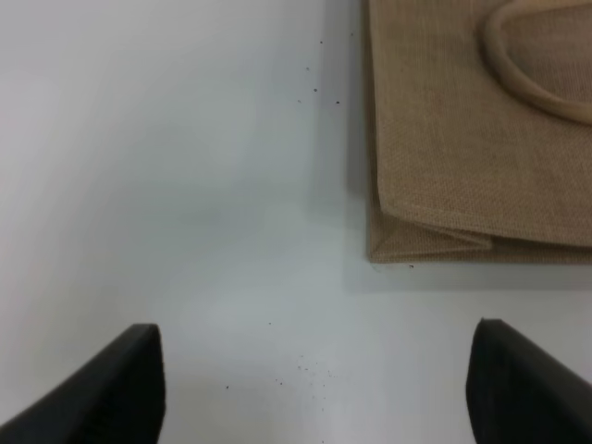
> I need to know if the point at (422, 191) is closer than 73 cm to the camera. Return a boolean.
True
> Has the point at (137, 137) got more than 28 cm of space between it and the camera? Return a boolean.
True
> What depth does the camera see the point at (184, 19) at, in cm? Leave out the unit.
52
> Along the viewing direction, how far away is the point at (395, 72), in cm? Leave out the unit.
43
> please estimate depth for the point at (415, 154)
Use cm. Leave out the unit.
38
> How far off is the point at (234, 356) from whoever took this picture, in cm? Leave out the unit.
35
